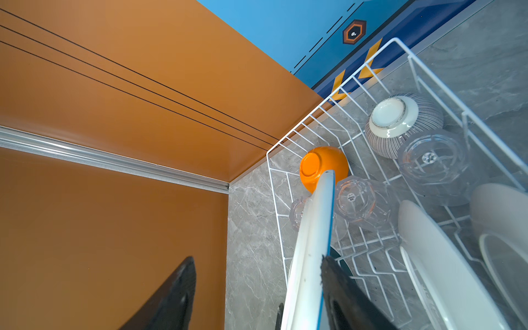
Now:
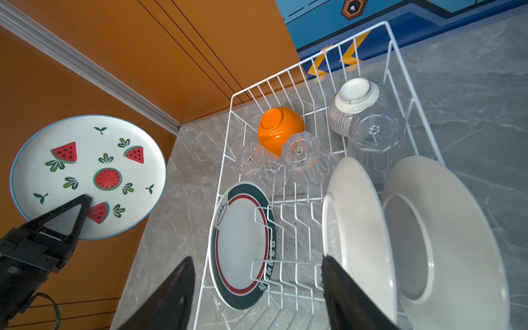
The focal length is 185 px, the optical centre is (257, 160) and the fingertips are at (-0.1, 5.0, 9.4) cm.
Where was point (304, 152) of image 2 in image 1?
[357, 198]
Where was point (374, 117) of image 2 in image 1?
[424, 142]
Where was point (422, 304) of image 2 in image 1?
out of view
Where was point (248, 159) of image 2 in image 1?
[300, 212]
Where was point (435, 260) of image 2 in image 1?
out of view
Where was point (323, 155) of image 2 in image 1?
[379, 193]
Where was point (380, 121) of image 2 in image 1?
[433, 146]
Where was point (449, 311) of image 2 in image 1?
out of view
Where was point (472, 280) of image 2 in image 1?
out of view
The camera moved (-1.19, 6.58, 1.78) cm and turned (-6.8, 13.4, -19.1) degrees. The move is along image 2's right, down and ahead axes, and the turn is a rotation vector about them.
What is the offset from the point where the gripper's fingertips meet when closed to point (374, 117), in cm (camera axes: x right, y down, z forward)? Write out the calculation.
In image 1: (424, 142)
Lens distortion: small
Corrected for the turn = (424, 142) rotated by (6.8, -13.4, 19.1) degrees = (359, 165)
Shift in y = 165 - 117 = 48 px
Pixels from centre = 165 - 160 = 5 px
Depth = (focal length * move down - pixels from centre * move ahead) / shift = (185 * 6.58 - 5 * 1.78) / 48 = (1217.3 - 8.9) / 48 = 1208.4 / 48 = 25.2 cm
Right of the camera ≈ 15.9 cm
Down from the camera ≈ -5.5 cm
From the fingertips = (right, down, depth) - fingertips = (15.9, -5.5, 25.2) - (-0.1, 5.0, 9.4) = (16.0, -10.5, 15.8) cm
Is that point where the fingertips would close? no
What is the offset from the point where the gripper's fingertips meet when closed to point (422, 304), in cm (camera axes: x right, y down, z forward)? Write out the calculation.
In image 1: out of view, so can't triangulate
Depth by eye ≈ 16.4 cm
Right of the camera ≈ 14.7 cm
Down from the camera ≈ 12.0 cm
From the fingertips = (right, down, depth) - fingertips = (14.7, 12.0, 16.4) - (-0.1, 5.0, 9.4) = (14.8, 7.0, 7.0) cm
Is that point where the fingertips would close? no
